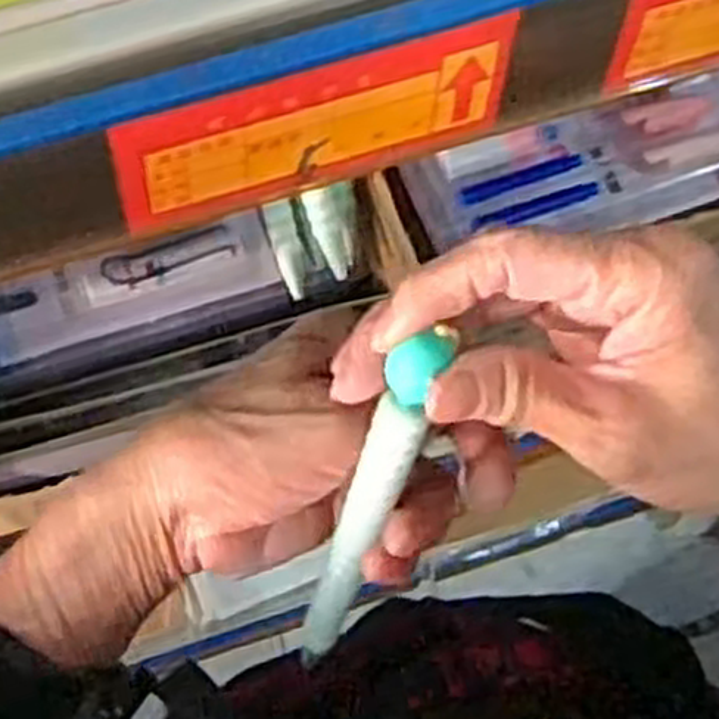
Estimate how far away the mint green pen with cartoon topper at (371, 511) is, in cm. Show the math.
Edge pixels: (429, 328), (311, 664)
Real size ≈ 10.3 cm
Size in pixels = √((429 - 311)² + (664 - 328)²) = 356 px
Focal length ≈ 1150 px
Distance from the camera = focal length · real size / size in pixels = 1150 · 10.3 / 356 = 33.3 cm
